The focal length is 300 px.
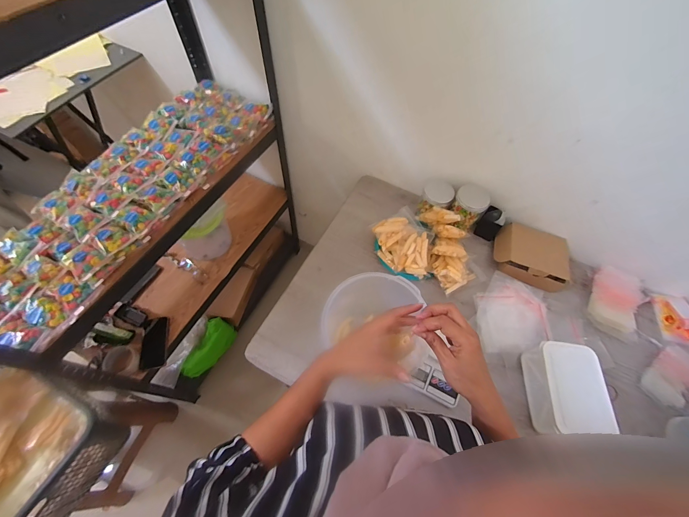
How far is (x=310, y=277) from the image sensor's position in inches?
32.43

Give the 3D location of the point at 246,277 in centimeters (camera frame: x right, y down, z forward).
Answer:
(-46.3, 8.8, 140.5)

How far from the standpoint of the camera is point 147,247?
2.446 ft

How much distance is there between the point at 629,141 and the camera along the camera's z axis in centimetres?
58.9

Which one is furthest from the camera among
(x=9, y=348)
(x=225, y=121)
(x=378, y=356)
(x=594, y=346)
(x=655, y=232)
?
(x=225, y=121)

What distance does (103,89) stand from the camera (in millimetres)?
1316

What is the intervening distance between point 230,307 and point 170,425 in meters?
0.574

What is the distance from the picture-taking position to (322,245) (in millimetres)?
859

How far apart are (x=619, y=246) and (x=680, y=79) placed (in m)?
0.499

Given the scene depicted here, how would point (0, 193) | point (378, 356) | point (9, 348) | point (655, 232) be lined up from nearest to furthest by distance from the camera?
point (378, 356), point (9, 348), point (655, 232), point (0, 193)

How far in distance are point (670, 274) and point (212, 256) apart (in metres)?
1.404

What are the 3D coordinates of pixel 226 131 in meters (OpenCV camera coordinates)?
(-0.357, -0.384, 0.899)

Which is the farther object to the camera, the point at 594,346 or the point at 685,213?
the point at 594,346

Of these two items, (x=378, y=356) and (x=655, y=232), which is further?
(x=655, y=232)

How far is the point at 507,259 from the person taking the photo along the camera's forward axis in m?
0.827

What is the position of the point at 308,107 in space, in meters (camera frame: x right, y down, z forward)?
(-0.114, -0.483, 0.952)

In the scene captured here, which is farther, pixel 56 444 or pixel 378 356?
pixel 56 444

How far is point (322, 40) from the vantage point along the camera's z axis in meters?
0.766

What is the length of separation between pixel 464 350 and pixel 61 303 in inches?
32.04

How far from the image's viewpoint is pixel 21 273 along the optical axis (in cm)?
67.6

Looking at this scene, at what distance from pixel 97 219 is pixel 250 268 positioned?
74.3 centimetres

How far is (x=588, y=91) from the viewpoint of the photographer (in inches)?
23.86

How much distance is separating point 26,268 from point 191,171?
0.427 m
